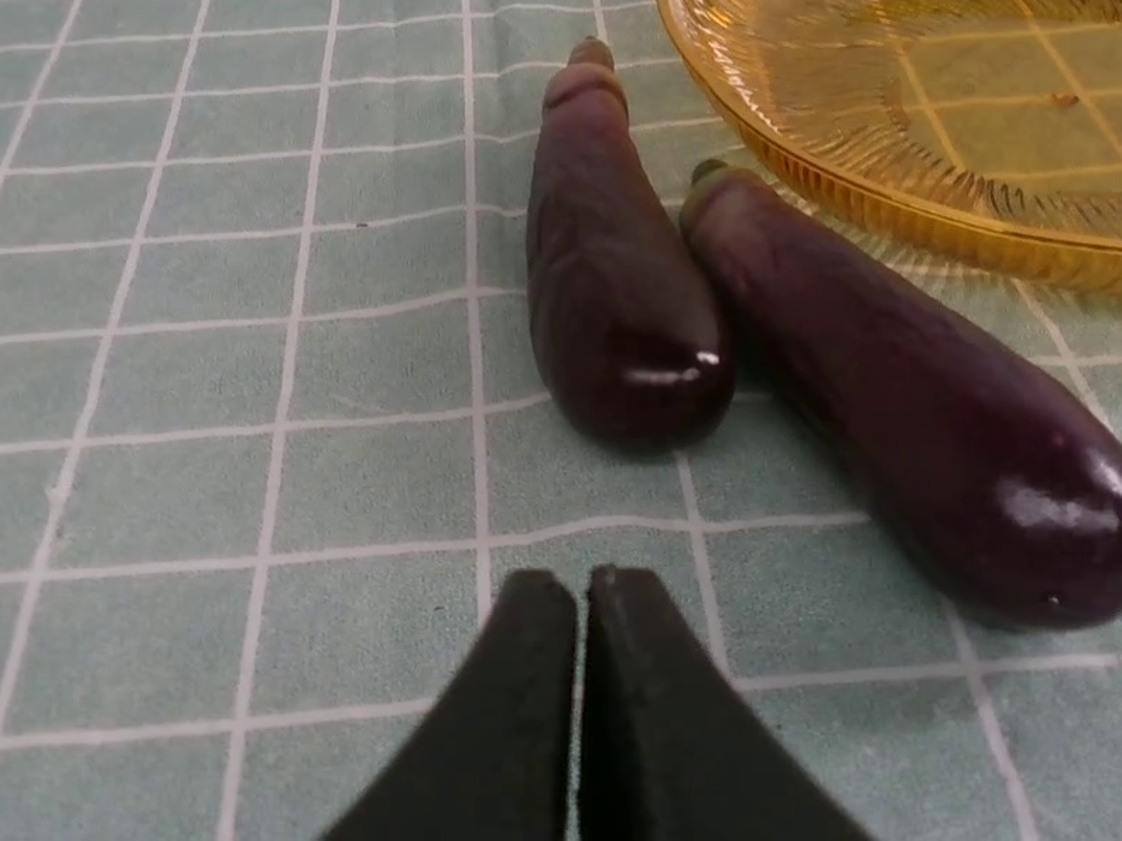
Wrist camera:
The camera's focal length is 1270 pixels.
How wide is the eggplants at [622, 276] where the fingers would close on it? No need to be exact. Just about 36 millimeters.
